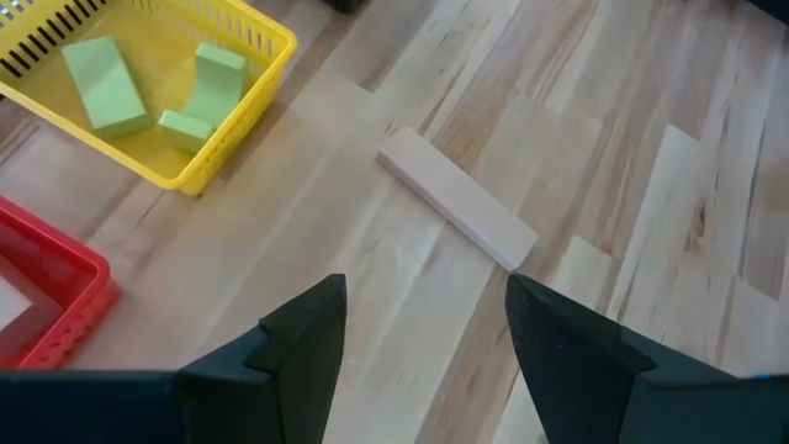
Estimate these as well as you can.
1. Is the straight-line distance from the robot's fingertips to the red bin seen at (58, 263) at most 50cm? Answer yes or no.
Yes
2. When the wood block seen at (483, 220) is moved to the light green bar block seen at (118, 117), is the motion up or down in the image?
up
3. Relative to the light green bar block seen at (118, 117), which way is the wood block seen at (483, 220) in the photo: right or left?
right
4. Is 8cm of forward travel enough to carry the fingertips beyond the point where they line up with the wood block seen at (483, 220)? Answer yes or no.
No
